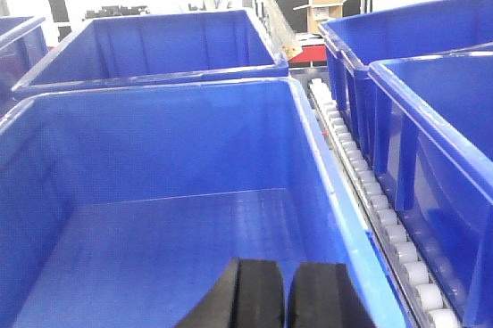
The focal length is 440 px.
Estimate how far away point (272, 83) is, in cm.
54.7
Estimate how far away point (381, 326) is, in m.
0.222
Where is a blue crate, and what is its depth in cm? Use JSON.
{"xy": [199, 46], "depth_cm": 101.2}
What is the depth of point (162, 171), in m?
0.598
